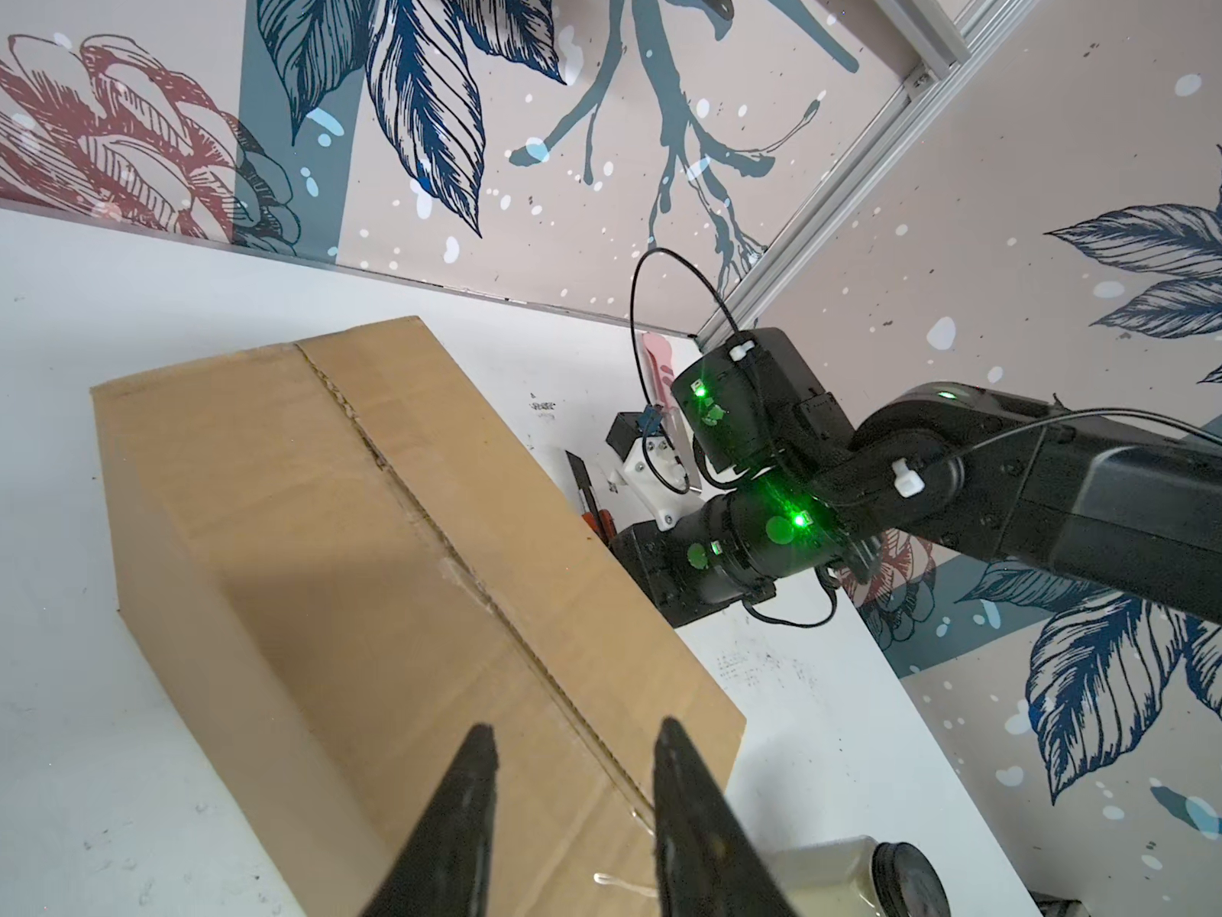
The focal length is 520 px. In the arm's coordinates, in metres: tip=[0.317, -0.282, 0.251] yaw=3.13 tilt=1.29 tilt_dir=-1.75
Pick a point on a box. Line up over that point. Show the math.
Box: at (370, 587)
Going straight down, the gripper lands at: (317, 898)
Error right in the image ~ -0.033 m (as if seen from straight overhead; perspective puts the point's pixel right of the landing spot)
Error up in the image ~ 0.060 m
Image right, in the arm's axes = (cos(yaw), sin(yaw)) = (cos(3.13), sin(3.13)) = (-1.000, 0.012)
Image up, in the arm's axes = (-sin(yaw), cos(yaw)) = (-0.012, -1.000)
Move = error right * image right + error up * image up = -0.033 * (-1.000, 0.012) + 0.060 * (-0.012, -1.000) = (0.032, -0.060) m
New position = tip + move = (0.317, -0.282) + (0.032, -0.060) = (0.349, -0.342) m
Distance to move = sqrt(0.032**2 + (-0.060)**2) = 0.068 m
Lined up before moving (within 0.02 m)? 0.068 >= 0.02, so no
